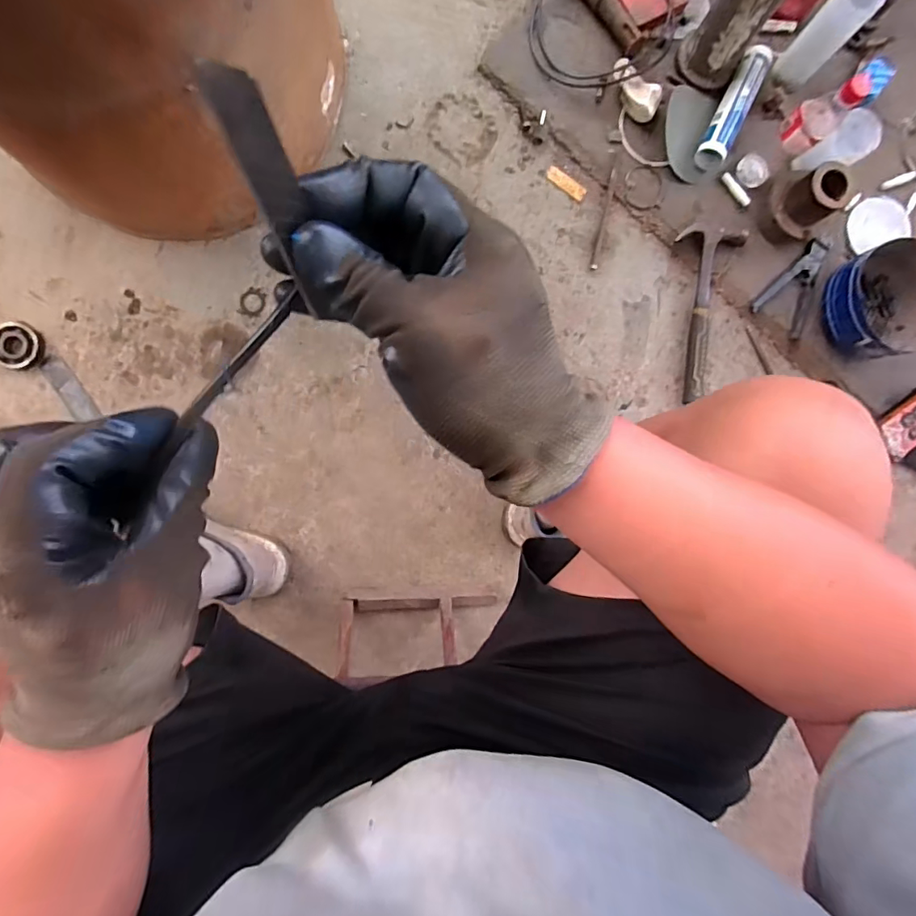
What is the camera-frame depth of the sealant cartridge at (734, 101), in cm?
89.3
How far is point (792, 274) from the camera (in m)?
0.910
